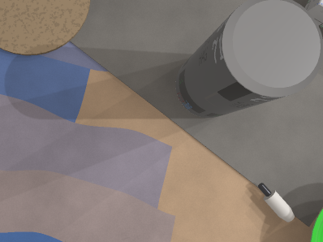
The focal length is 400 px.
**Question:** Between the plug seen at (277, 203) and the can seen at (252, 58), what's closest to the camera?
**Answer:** the can

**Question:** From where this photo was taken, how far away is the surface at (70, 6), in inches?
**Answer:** 12.7in

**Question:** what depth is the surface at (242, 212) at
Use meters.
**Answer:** 0.336m

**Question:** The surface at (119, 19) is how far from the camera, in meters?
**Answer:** 0.331m

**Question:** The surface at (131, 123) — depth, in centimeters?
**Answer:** 32.8cm

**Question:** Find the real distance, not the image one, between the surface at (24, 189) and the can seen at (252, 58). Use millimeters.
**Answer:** 205mm

